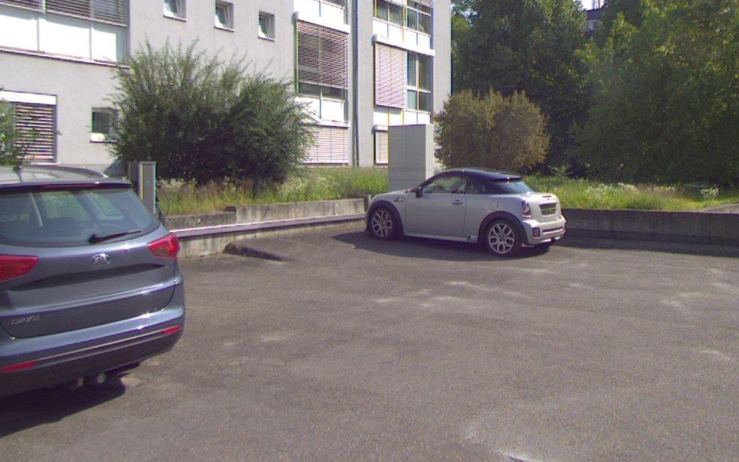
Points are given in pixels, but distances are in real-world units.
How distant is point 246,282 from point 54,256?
4928mm

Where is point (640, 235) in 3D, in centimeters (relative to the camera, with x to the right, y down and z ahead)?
(483, 7, 1258)

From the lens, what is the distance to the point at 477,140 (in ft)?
75.5

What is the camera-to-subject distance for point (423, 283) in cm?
895

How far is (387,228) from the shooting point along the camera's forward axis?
1306 cm

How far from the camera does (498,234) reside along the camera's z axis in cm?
1156

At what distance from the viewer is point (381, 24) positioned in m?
25.5

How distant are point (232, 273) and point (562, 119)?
3095 cm

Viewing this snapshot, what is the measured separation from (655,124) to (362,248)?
41.1ft

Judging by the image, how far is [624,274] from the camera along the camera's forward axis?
31.1 ft

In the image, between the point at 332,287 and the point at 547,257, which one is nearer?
the point at 332,287

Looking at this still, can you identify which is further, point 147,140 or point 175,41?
point 175,41

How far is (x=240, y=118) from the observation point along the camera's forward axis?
12927mm

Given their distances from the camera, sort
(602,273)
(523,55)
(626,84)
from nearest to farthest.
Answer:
1. (602,273)
2. (626,84)
3. (523,55)

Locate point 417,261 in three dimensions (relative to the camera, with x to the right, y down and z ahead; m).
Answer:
(0.73, 0.44, 10.67)

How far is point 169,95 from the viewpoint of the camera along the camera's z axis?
42.9 feet

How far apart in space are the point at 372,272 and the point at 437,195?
9.99 ft

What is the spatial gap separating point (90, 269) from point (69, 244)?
188mm

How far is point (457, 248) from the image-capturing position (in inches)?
480

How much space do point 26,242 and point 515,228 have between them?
8.53 metres

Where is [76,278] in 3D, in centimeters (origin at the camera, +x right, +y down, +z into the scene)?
(-174, 26, 431)

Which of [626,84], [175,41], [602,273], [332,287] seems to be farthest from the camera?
[626,84]

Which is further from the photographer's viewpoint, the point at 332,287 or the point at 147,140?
the point at 147,140
